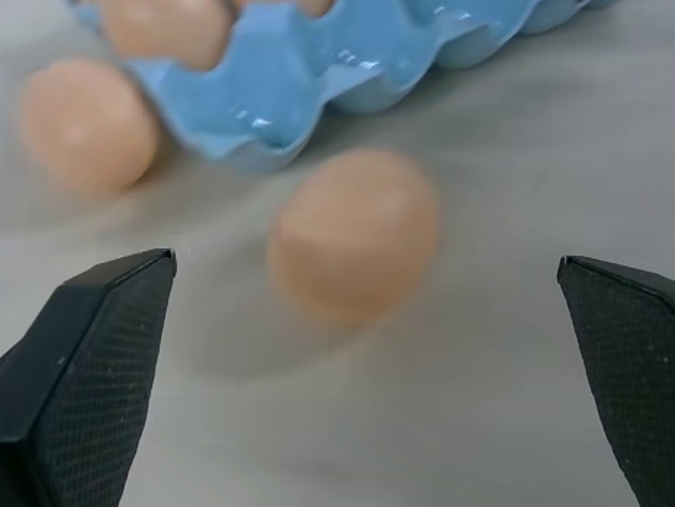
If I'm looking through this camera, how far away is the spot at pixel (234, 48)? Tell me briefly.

19.8 centimeters, roughly.

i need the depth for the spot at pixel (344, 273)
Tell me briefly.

14.5 centimeters.

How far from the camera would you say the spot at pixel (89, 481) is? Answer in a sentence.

It's roughly 6.7 centimeters from the lens.

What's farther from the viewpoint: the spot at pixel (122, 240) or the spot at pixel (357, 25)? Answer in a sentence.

The spot at pixel (357, 25) is deeper.

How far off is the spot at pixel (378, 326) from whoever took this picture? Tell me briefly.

16.3 centimeters from the camera.

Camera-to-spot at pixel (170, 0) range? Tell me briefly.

19.9 centimeters from the camera.

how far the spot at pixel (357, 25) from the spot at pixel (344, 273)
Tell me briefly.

approx 12.0 centimeters

